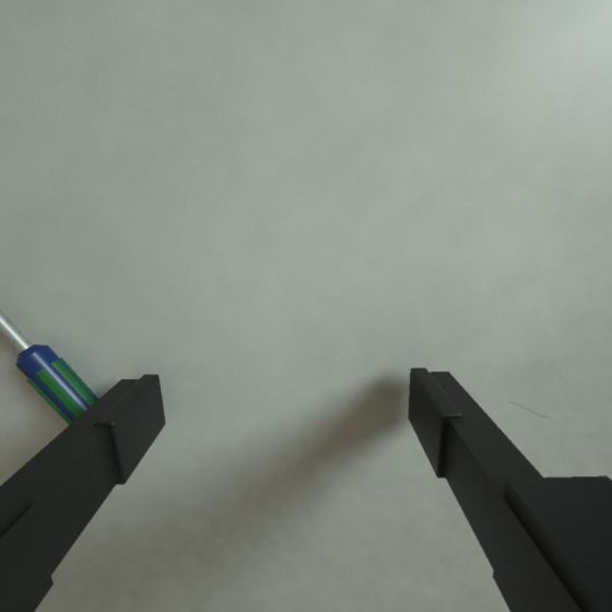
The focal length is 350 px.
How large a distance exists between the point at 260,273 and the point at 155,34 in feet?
0.30

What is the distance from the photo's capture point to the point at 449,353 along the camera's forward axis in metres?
0.16

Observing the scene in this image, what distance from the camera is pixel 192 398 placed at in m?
0.16

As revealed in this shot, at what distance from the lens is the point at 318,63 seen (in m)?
0.13

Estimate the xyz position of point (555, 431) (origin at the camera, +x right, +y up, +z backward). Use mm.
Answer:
(119, -60, -168)

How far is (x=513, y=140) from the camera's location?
0.14 metres

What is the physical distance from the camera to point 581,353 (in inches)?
6.26

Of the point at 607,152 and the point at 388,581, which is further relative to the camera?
the point at 388,581

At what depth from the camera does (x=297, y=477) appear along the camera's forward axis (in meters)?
0.17

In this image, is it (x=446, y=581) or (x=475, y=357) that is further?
(x=446, y=581)

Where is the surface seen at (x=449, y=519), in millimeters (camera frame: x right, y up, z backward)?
(73, -108, -179)

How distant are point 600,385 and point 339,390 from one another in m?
0.12

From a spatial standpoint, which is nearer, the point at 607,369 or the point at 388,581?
the point at 607,369

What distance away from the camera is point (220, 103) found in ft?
0.43

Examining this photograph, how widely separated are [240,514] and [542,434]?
0.496ft

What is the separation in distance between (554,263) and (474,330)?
0.139ft

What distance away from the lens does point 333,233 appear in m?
0.14
